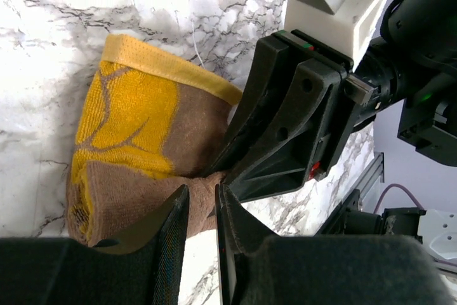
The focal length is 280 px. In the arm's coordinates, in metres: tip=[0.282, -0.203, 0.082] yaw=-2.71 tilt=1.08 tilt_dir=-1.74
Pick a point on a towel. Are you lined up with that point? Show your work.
Towel: at (159, 104)
Going straight down, the gripper lands at: (157, 182)
Offset right in the image: about 0.011 m
Offset up in the image: about 0.051 m
Image right, in the arm's axes = (cos(yaw), sin(yaw)) = (cos(-2.71), sin(-2.71)) = (-0.908, -0.418)
Image up, in the arm's axes = (-sin(yaw), cos(yaw)) = (0.418, -0.908)
Move = offset right * image right + offset up * image up = 0.011 * (-0.908, -0.418) + 0.051 * (0.418, -0.908) = (0.011, -0.051) m
New position = tip + move = (0.282, -0.203) + (0.011, -0.051) = (0.293, -0.254) m
Length of the move = sqrt(0.011^2 + (-0.051)^2) = 0.052 m
Lined up (within 0.02 m)? 0.052 >= 0.02, so no
